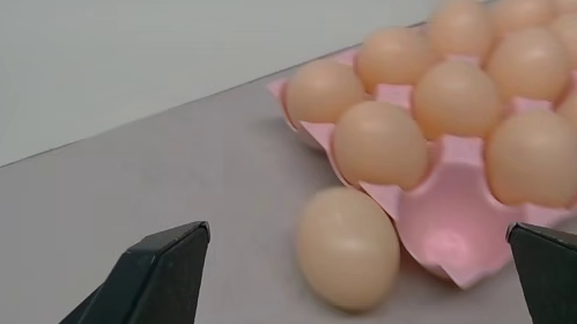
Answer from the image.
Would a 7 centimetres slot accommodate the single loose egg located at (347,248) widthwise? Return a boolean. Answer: True
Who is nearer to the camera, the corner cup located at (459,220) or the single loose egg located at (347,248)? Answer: The single loose egg.
